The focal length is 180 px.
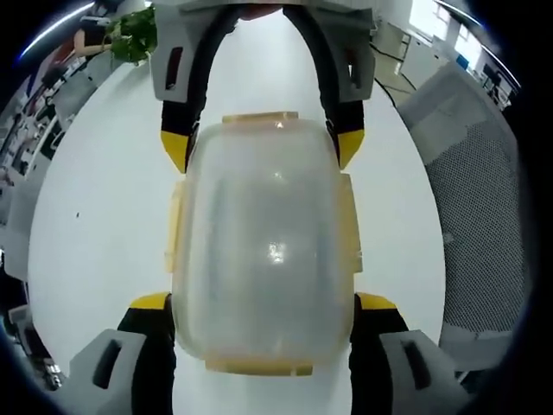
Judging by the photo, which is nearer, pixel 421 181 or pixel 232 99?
pixel 421 181

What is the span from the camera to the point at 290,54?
1.022ft

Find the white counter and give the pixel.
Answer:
[95,215]

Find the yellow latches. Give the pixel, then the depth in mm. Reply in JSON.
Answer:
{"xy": [347, 225], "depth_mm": 132}

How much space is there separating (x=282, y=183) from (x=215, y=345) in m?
0.14

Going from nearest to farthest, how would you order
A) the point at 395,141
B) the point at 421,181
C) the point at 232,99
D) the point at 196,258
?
the point at 196,258
the point at 421,181
the point at 395,141
the point at 232,99

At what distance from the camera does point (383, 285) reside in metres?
0.15

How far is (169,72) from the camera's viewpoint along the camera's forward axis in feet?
0.22

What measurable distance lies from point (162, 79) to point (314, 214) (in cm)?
14.1

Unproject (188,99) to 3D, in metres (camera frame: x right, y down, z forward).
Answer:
(-0.048, -0.064, 0.085)

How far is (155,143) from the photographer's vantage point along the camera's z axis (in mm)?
228

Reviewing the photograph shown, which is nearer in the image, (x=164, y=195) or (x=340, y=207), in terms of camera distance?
(x=340, y=207)

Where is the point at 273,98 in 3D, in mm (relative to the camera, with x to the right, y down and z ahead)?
(5, -168, 242)

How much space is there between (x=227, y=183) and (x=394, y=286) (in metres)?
0.19

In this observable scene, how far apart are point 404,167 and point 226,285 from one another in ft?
0.82

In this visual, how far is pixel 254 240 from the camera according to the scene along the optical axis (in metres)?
0.14

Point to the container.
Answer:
(264, 259)

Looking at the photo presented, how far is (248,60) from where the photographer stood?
0.30 metres

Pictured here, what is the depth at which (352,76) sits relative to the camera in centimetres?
7.4

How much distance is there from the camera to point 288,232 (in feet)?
0.46
